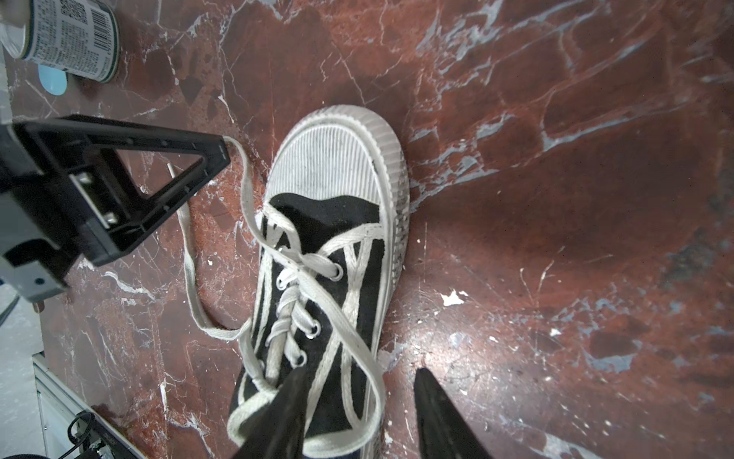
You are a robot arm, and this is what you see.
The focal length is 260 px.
Prompt: When rendering a z-buffer whose values increase with distance from the camera, which has the smaller value, the shoe seen at (330, 233) or the tin can seen at (67, 39)?
Response: the shoe

Prompt: After a horizontal flip of the picture, would the shoe seen at (330, 233) sit further to the left or right than the tin can seen at (67, 39)?
Response: left

Prompt: Which way should the wrist camera pan, right or left, to push the tin can seen at (67, 39) out of the image soonest?
Response: right

Prompt: When rendering a z-buffer whose values increase with distance from the camera, which has the larger value, the tin can seen at (67, 39) or the shoe seen at (330, 233)?
Response: the tin can

